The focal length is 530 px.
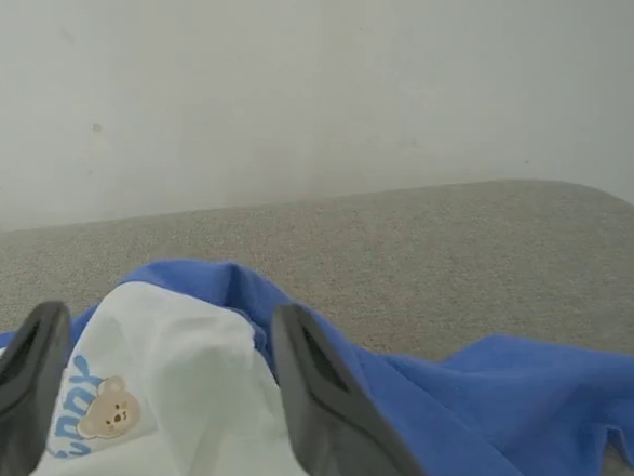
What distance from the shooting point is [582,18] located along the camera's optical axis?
0.522 meters

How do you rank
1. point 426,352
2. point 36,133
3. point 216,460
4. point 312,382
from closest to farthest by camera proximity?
point 312,382 → point 216,460 → point 426,352 → point 36,133

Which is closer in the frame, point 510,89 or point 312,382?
point 312,382

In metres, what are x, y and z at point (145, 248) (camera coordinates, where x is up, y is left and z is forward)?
(-0.007, 0.123, 0.371)

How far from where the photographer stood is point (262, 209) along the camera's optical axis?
0.425 metres

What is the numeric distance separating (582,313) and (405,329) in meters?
0.099

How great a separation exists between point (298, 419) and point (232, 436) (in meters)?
0.111

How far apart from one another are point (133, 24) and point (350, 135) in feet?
0.751

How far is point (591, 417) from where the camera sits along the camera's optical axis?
0.807 ft

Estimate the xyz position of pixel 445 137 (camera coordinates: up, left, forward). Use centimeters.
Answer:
(9.5, -11.7, 56.1)

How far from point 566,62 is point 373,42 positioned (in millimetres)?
174

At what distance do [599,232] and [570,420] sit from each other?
8.18 inches

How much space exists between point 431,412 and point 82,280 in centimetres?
22.6

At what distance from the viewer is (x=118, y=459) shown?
0.170 meters

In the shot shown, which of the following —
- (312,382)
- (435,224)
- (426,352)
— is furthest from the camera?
(435,224)

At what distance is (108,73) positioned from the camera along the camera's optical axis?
0.465 m

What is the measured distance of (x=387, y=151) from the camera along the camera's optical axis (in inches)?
22.04

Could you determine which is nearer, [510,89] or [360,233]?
[360,233]

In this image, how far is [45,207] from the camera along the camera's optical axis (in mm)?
525

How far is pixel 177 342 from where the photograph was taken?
169 millimetres

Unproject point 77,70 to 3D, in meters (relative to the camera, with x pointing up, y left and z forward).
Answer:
(0.156, 0.217, 0.458)

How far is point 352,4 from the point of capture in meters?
0.477
